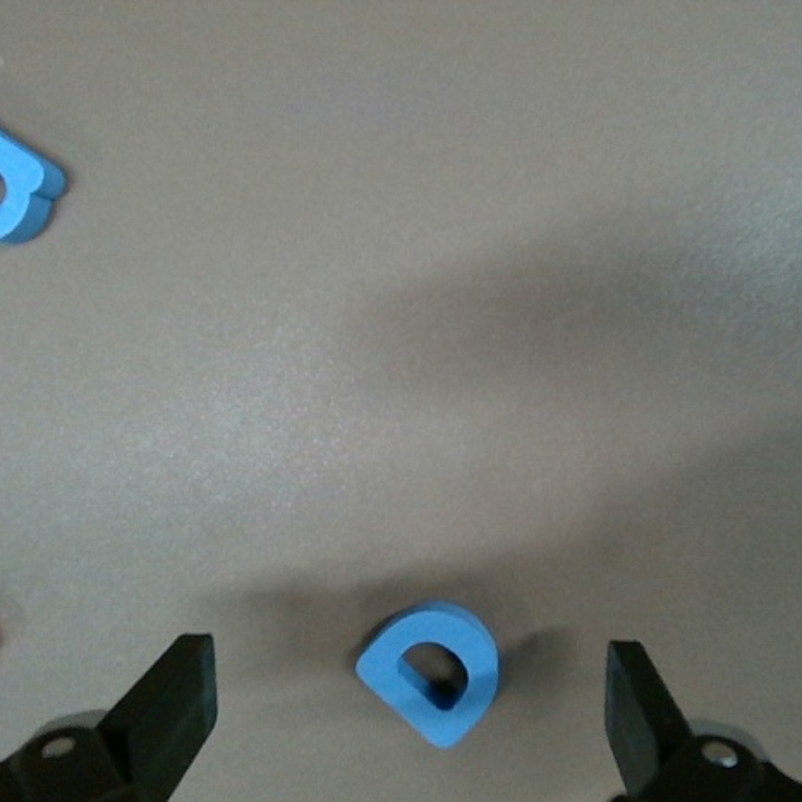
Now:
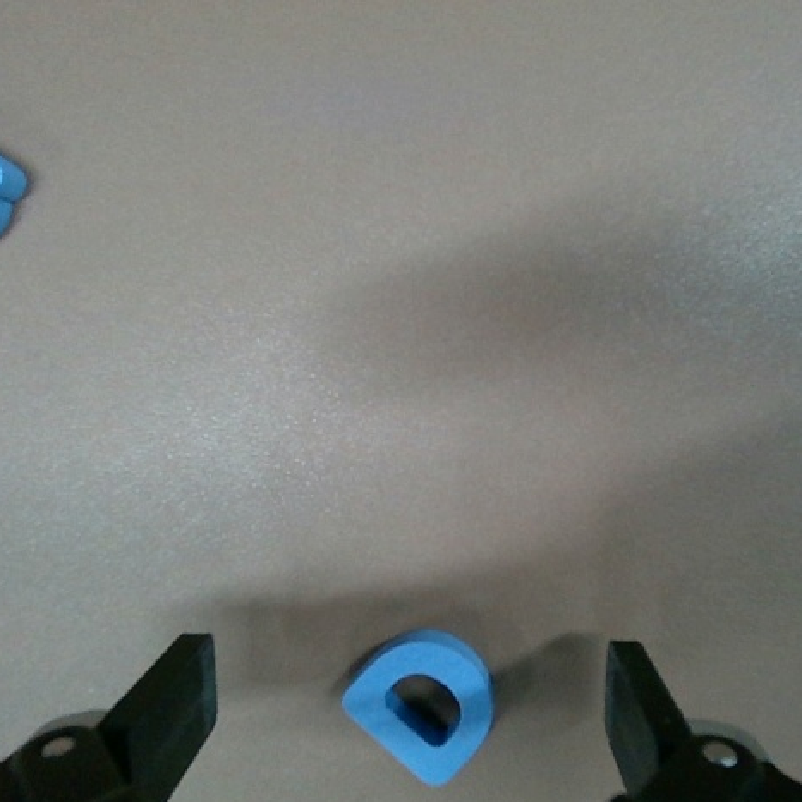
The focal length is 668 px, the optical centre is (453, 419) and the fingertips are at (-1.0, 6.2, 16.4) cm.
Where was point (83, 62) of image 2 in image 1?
[117, 69]
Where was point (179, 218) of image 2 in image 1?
[206, 214]
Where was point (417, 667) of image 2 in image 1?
[427, 635]
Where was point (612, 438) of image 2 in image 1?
[611, 421]
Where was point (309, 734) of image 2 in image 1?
[325, 699]
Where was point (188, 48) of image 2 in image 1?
[214, 55]
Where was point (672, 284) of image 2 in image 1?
[667, 275]
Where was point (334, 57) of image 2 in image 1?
[350, 62]
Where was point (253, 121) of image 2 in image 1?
[275, 122]
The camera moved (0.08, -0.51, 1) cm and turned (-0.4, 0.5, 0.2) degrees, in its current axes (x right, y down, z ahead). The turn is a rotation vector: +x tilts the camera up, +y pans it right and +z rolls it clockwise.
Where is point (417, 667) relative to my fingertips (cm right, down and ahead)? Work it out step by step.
In image 1: (427, 635)
Lens distortion: small
Corrected for the turn = (427, 635) rotated by (0.4, -0.5, -0.2) degrees = (422, 630)
Shift in y = 630 - 667 = -37 px
Pixels from centre = 630 - 419 = 211 px
Depth = (focal length × move down - pixels from centre × move ahead) / shift = (668 × (-0.51) - 211 × 1) / (-37) = (-340.68 - 211) / (-37) = -551.68 / (-37) = 14.9 cm
Right of the camera = (x - centre x) × depth / focal length = (417 - 453) × 14.9 / 668 = -0.8 cm
Down from the camera = (y - centre y) × depth / focal length = (667 - 419) × 14.9 / 668 = 5.5 cm
Offset = (right, down, depth) - fingertips = (-0.8, 5.5, 14.9) - (-1.0, 6.2, 16.4) = (0.2, -0.7, -1.5) cm
Between the fingers? yes
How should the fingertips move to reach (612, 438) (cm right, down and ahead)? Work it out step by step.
In image 1: (611, 421)
Lens distortion: small
Corrected for the turn = (611, 421) rotated by (0.4, -0.5, -0.2) degrees = (605, 416)
Shift in y = 416 - 438 = -22 px
Pixels from centre = 416 - 419 = -3 px
Depth = (focal length × move down - pixels from centre × move ahead) / shift = (668 × (-0.51) - (-3) × 1) / (-22) = (-340.68 - (-3)) / (-22) = -337.68 / (-22) = 15.3 cm
Right of the camera = (x - centre x) × depth / focal length = (612 - 453) × 15.3 / 668 = 3.6 cm
Down from the camera = (y - centre y) × depth / focal length = (438 - 419) × 15.3 / 668 = 0.4 cm
Offset = (right, down, depth) - fingertips = (3.6, 0.4, 15.3) - (-1.0, 6.2, 16.4) = (4.6, -5.8, -1.1) cm
Between the fingers? no
